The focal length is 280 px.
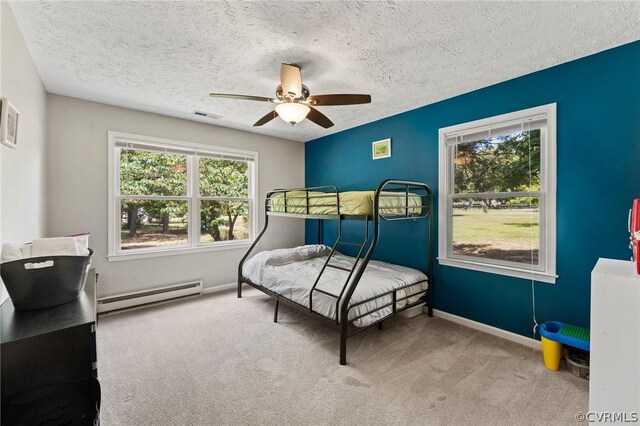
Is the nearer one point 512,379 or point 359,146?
point 512,379

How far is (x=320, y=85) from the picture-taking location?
2.61 metres

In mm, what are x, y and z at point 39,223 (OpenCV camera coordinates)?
(-2518, 94, 2475)

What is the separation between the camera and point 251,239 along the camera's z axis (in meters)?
4.29

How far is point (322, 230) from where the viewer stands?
183 inches

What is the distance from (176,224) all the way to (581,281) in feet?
14.0

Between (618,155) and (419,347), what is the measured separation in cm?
211

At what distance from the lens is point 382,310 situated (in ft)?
8.22

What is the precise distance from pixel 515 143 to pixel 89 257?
11.2 ft

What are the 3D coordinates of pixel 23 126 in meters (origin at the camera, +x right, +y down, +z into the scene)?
(-2.09, -0.61, 1.95)

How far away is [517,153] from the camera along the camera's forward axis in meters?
2.57

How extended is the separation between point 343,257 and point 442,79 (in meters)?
2.45

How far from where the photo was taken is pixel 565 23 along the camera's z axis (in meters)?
1.74

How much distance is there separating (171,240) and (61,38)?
232 cm

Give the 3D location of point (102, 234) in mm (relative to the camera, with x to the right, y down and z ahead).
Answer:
(-2448, 242, 3102)

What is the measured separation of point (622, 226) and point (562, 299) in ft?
2.32

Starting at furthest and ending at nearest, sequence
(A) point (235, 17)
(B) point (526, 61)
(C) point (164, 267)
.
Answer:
(C) point (164, 267) > (B) point (526, 61) > (A) point (235, 17)

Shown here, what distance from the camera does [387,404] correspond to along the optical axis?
174 centimetres

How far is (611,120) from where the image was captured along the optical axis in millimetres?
2049

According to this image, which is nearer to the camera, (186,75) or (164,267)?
(186,75)

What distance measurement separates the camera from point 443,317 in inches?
119

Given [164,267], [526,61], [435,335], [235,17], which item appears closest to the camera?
[235,17]

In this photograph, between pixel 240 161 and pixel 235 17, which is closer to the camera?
pixel 235 17
